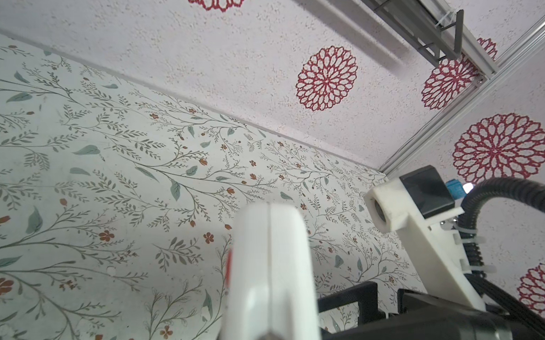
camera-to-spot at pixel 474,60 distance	0.676 meters
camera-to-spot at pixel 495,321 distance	0.097 meters
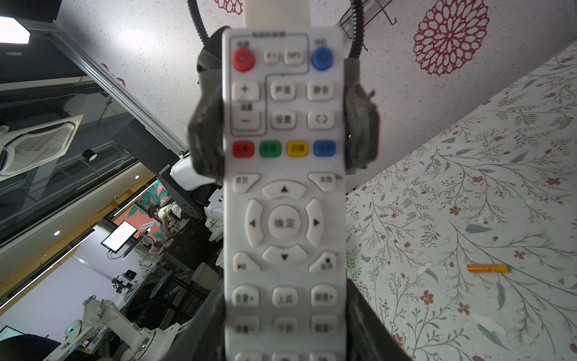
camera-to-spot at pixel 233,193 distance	0.078 meters
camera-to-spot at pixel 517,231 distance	0.297 meters
